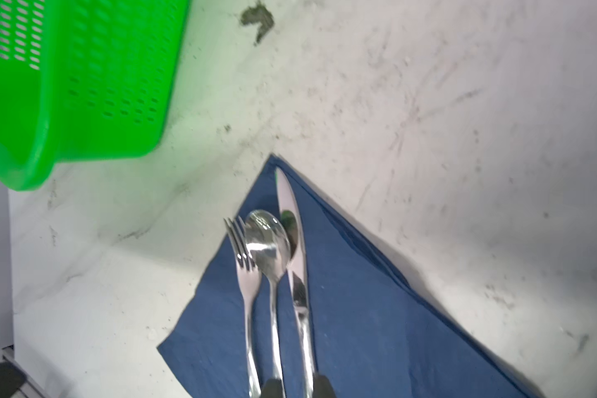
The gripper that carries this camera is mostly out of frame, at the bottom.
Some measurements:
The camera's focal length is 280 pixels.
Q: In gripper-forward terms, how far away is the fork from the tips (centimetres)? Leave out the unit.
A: 11.5
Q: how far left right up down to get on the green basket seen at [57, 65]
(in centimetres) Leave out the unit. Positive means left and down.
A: (12.8, -9.6)
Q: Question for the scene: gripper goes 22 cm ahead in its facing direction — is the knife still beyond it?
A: no
